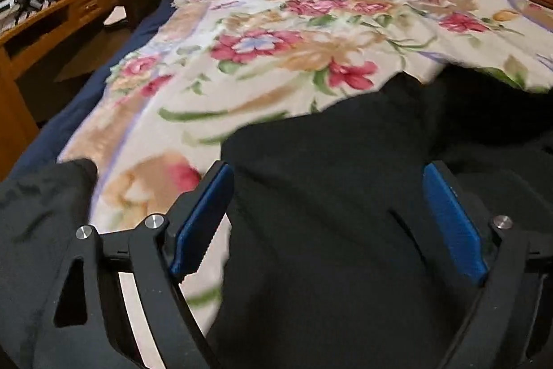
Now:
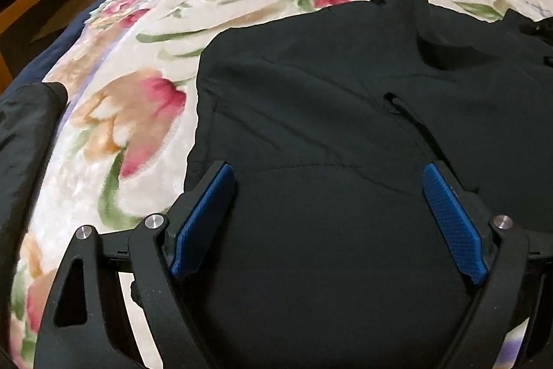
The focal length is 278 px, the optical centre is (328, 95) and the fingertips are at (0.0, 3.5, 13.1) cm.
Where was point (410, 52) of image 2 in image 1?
[417, 153]
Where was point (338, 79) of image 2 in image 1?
[348, 193]
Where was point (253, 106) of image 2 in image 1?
[275, 218]
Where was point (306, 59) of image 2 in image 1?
[318, 167]
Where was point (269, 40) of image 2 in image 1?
[284, 144]
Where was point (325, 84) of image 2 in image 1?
[336, 201]
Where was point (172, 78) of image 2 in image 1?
[198, 168]
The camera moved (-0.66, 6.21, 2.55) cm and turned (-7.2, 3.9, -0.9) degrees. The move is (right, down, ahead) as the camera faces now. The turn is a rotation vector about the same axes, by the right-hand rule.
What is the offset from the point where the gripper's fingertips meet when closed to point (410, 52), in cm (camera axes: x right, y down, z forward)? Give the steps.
Match in image 1: (417, 153)
Lens distortion: too large to triangulate
Depth by eye ≈ 21.0 cm
Right of the camera ≈ 6.5 cm
Down from the camera ≈ -3.4 cm
From the fingertips = (right, down, depth) - fingertips = (6.5, -3.4, 21.0) - (0.0, 3.5, 13.1) = (6.5, -6.9, 7.9) cm
If I closed now, would that point be between the fingertips? no
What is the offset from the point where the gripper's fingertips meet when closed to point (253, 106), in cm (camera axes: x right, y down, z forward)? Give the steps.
Match in image 1: (275, 218)
Lens distortion: too large to triangulate
Depth by eye ≈ 17.3 cm
Right of the camera = (x - centre x) · depth / focal length = (253 - 328) · 17.3 / 278 = -4.7 cm
Down from the camera = (y - centre y) · depth / focal length = (106 - 95) · 17.3 / 278 = 0.7 cm
From the fingertips = (right, down, depth) - fingertips = (-4.7, 0.7, 17.3) - (0.0, 3.5, 13.1) = (-4.7, -2.8, 4.2) cm
If I closed now, would that point be between the fingertips? no
